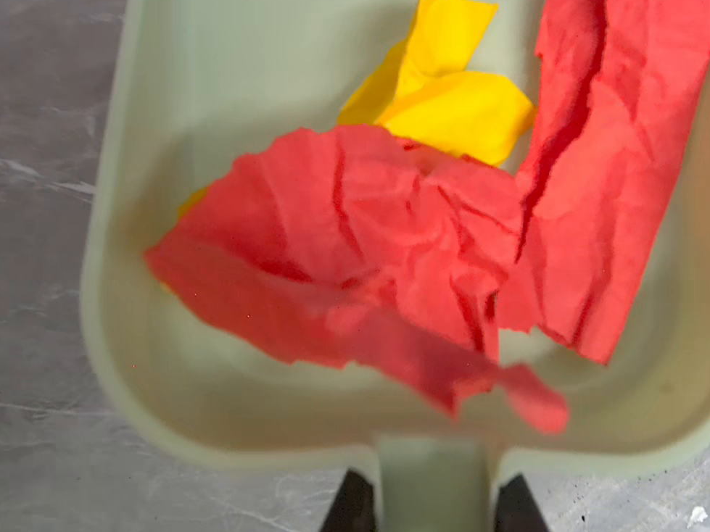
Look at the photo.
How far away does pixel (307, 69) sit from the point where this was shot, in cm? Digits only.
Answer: 13
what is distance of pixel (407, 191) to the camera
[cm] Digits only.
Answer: 11
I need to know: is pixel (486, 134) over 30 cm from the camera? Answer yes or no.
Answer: No.
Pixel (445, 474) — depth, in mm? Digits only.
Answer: 82
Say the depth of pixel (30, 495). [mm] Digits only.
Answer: 308
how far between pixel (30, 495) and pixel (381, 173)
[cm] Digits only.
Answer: 29
